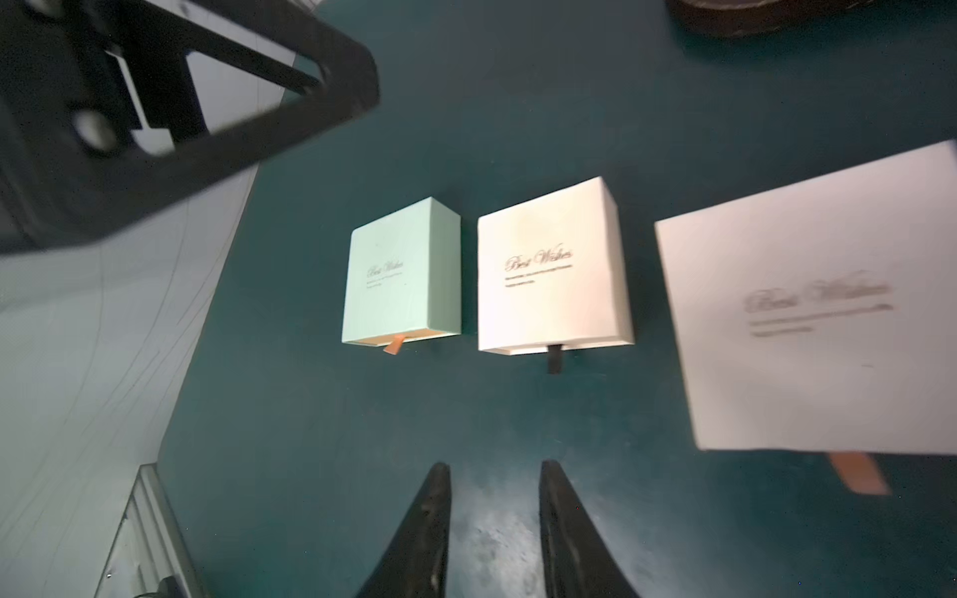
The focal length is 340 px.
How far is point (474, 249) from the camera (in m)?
0.26
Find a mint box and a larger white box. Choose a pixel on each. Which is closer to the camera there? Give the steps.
Mint box: at (403, 283), depth ≈ 24.3 cm
Larger white box: at (812, 272), depth ≈ 12.7 cm
Compare the depths: 12.7 < 24.3
Closer to the camera: larger white box
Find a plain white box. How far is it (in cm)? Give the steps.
Pixel: (553, 289)
Edge pixels: (542, 196), (556, 344)
Size in the image = √((556 − 542)² + (344 − 196)²) = 149 px
Real size ≈ 8.1 cm
Depth = focal length × real size ÷ size in the image = 340 × 8.1 ÷ 149 = 18.5 cm
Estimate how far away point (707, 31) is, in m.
0.20
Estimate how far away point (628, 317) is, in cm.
18.6
